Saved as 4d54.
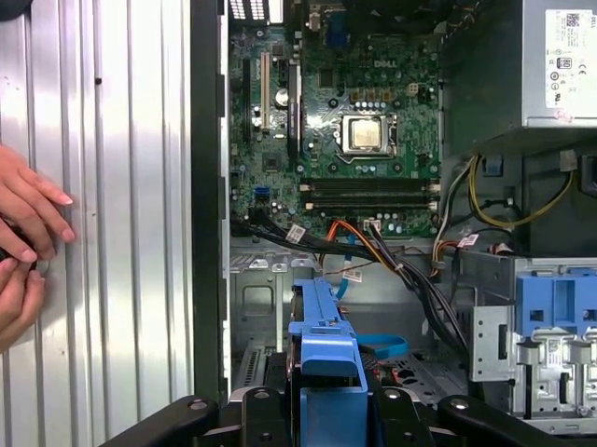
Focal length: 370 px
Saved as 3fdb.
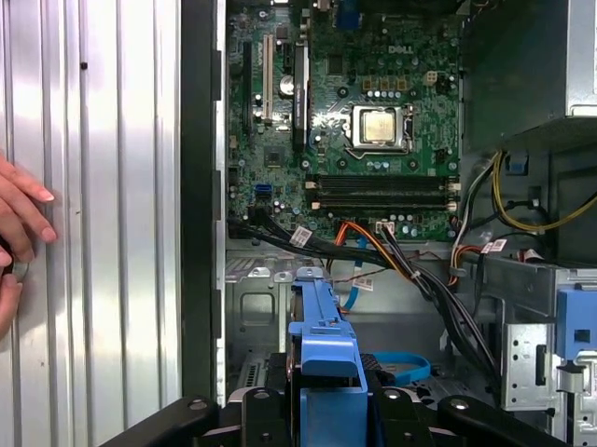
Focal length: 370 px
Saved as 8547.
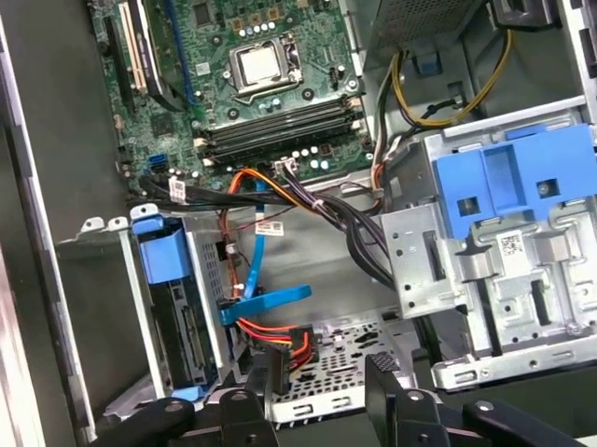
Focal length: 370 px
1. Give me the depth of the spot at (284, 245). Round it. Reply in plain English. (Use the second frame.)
It's 33 cm away.
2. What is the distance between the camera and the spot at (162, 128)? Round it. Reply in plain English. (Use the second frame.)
41 cm, roughly.
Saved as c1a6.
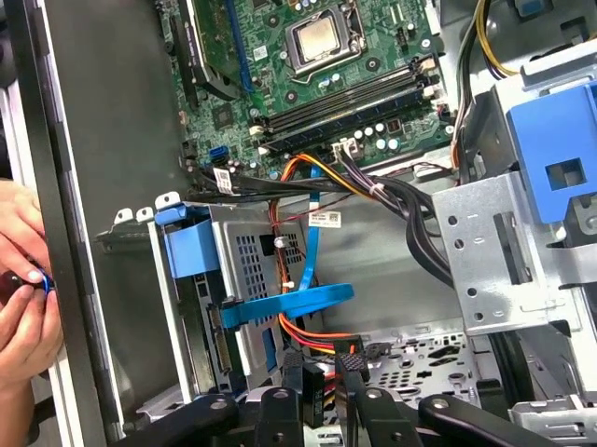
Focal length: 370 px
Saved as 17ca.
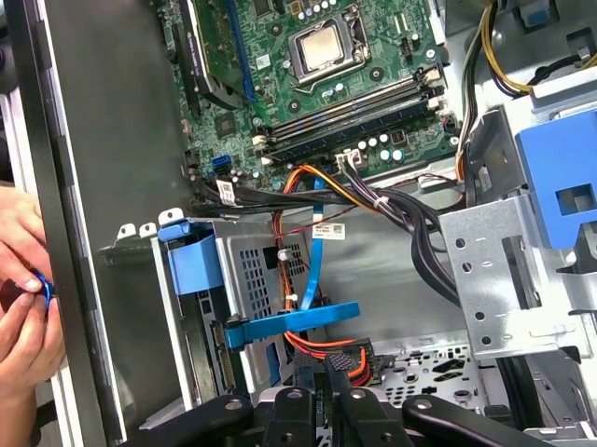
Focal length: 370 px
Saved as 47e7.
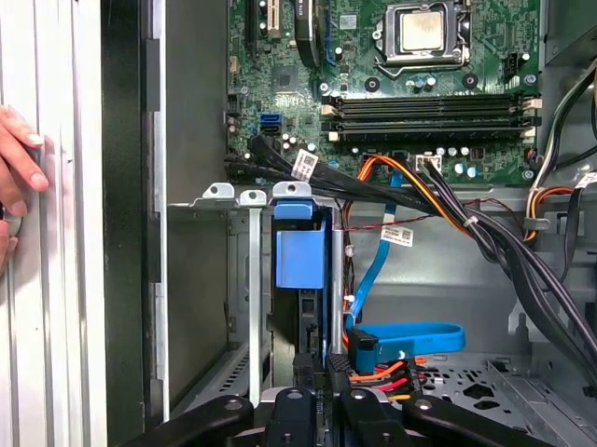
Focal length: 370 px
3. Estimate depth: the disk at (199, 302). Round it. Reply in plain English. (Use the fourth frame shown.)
I'd estimate 21 cm.
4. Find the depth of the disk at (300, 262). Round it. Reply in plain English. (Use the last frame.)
17 cm from the camera.
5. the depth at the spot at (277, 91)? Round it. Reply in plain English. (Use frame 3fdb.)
The depth is 38 cm.
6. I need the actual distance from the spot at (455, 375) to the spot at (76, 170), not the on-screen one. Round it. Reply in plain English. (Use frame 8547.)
The distance is about 29 cm.
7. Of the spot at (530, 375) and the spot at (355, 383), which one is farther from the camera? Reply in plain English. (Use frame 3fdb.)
The spot at (530, 375), it's more distant.
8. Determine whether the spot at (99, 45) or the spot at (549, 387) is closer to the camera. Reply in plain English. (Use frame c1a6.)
That's the spot at (549, 387).
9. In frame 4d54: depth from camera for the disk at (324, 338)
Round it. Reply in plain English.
The disk at (324, 338) sits about 13 cm away.
